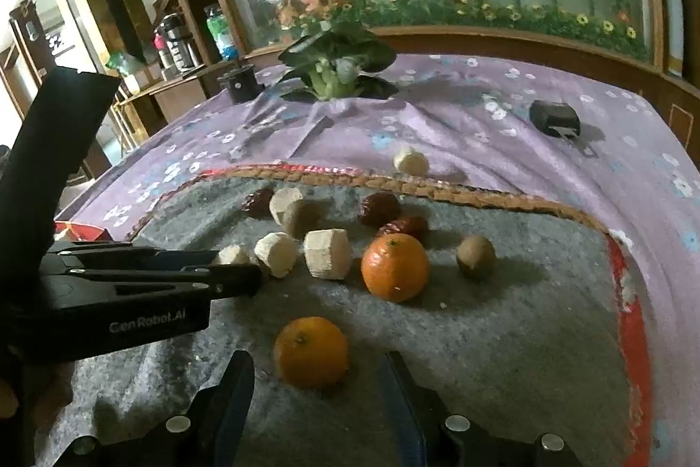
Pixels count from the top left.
Query: If someone at the camera is told to take the rightmost of the two, which do they pick, the small brown round fruit at x=476, y=257 or the orange at x=309, y=351?
Result: The small brown round fruit.
Query: Which half, bottom or top, does the small brown round fruit at x=476, y=257 occupy after the frame is given a three-quarter turn clockwise?
Result: Top.
Query: Discarding the one that sits higher in the picture, which of the orange at x=309, y=351 or the small brown round fruit at x=476, y=257 is kept?
Result: The orange.
Query: Suppose the picture is drawn on a screen starting at its bottom row. Which shows up first, the orange at x=309, y=351 or the small brown round fruit at x=476, y=257?
Result: The orange.
